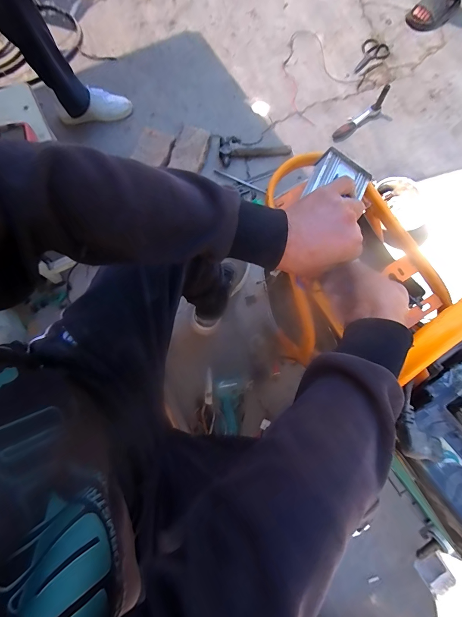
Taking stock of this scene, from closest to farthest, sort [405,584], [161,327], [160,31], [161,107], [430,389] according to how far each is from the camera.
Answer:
[430,389]
[161,327]
[405,584]
[161,107]
[160,31]

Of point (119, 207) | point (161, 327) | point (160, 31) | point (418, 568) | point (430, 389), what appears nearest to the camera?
point (119, 207)

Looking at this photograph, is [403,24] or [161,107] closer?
[161,107]

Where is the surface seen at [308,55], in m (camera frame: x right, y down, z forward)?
(0.312, -1.017, 1.252)

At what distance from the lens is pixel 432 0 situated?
1307 mm

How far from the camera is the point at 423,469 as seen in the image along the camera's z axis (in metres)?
0.334

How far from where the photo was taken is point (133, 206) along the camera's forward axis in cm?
27.5

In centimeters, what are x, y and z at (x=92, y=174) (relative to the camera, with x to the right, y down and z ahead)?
(-11.2, -10.9, 25.3)

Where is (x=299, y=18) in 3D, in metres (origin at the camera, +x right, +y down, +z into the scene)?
(0.286, -1.210, 1.304)

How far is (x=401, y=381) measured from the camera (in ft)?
1.100

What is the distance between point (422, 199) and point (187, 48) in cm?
101.6

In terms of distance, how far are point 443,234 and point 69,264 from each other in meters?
1.176

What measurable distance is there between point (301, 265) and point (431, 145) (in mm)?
1191

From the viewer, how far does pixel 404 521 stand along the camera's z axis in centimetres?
76.5

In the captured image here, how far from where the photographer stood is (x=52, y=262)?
87.8 cm

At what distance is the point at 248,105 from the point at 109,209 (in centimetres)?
112.7

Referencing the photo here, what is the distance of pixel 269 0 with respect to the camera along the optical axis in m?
1.338

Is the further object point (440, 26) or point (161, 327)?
point (440, 26)

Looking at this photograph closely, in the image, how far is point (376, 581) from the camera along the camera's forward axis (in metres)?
0.767

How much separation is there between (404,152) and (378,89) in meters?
0.311

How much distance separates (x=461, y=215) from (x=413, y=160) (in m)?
0.264

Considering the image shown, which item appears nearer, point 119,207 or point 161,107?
point 119,207

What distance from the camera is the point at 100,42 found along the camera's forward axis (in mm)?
1175
